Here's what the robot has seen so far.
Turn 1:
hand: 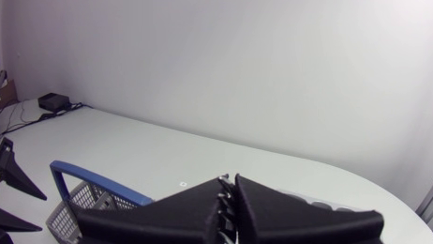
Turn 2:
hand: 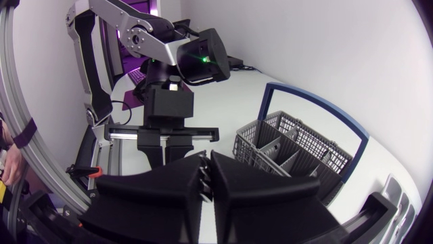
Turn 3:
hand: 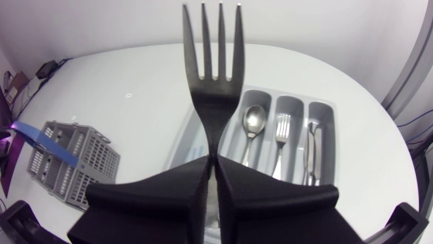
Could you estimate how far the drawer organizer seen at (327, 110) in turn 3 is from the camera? 12.0 inches
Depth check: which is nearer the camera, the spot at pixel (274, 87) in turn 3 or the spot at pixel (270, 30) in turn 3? the spot at pixel (274, 87) in turn 3
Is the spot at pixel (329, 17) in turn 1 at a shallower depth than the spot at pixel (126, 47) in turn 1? yes
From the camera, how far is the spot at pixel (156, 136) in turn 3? 14.7 inches
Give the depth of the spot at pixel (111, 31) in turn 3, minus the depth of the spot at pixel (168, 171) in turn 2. 20.8 inches
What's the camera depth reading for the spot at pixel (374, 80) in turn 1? 20.7 inches
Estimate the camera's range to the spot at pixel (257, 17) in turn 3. 18.3 inches
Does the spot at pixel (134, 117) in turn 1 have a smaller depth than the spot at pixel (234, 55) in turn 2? yes
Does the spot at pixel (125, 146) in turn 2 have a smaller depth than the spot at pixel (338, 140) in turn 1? yes
